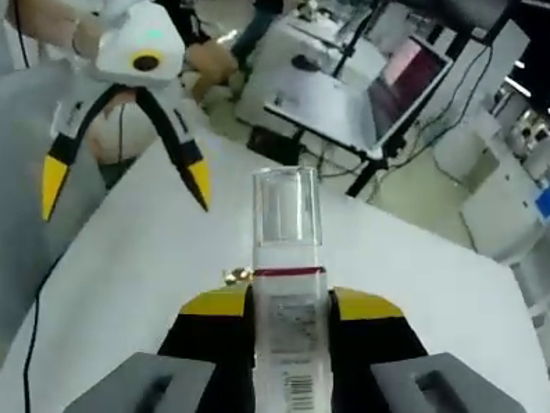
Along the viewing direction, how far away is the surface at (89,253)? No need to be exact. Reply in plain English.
About 33 cm.
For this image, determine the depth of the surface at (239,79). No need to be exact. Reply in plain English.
Close to 221 cm.
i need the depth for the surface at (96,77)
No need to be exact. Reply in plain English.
Maybe 20 cm.
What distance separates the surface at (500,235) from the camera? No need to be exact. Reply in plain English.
It's about 204 cm away.
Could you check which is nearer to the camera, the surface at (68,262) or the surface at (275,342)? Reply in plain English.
That would be the surface at (275,342).
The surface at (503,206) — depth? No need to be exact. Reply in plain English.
Somewhere near 211 cm.
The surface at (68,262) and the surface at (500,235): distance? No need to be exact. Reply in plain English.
About 283 cm apart.
